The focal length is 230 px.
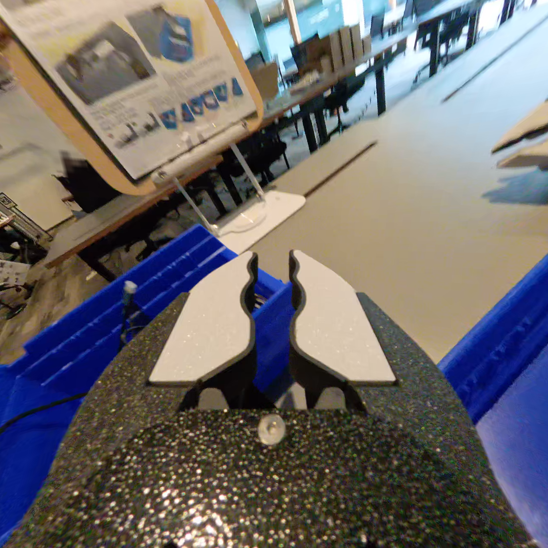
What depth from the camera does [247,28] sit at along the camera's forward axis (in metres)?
4.953

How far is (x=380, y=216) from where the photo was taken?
35.4cm

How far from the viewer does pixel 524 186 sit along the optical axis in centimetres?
29.2

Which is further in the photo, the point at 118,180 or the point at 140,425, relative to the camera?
the point at 118,180

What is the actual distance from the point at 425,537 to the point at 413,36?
571.2cm

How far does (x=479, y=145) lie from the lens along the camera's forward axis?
39.1 cm

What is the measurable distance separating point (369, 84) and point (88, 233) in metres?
4.564

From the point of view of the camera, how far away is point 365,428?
0.166 feet

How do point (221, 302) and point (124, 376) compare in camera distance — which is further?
point (221, 302)

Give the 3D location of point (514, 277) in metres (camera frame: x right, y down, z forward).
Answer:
(0.228, 0.004, 0.218)

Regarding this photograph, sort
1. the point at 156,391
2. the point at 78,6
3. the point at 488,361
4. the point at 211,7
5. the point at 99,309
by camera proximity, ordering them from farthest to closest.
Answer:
the point at 211,7
the point at 78,6
the point at 99,309
the point at 488,361
the point at 156,391

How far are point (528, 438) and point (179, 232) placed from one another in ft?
9.904

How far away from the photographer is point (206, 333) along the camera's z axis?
0.077 metres

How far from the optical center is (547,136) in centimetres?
33.3

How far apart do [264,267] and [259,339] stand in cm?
19.8

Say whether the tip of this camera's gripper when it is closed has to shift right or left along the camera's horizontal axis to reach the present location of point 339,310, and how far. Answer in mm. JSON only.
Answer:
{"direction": "right", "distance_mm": 25}

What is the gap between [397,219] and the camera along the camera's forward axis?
1.107 ft

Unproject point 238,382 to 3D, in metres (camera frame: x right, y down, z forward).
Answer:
(-0.011, 0.034, 0.072)

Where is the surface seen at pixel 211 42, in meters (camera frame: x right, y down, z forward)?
(-0.111, -0.414, 0.410)

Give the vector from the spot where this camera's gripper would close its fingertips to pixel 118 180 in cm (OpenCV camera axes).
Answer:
(-26.1, -14.7, 24.1)

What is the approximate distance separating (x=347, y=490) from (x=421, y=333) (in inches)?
8.36

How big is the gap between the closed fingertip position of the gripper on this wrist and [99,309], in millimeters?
266

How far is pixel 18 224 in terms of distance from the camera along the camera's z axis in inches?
188.41

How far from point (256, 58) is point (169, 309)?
2.901 m

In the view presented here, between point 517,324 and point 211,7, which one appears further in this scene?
point 211,7

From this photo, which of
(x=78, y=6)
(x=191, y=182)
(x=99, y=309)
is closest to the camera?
(x=99, y=309)

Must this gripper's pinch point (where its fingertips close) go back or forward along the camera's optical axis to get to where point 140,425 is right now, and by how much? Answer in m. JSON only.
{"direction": "back", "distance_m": 0.090}
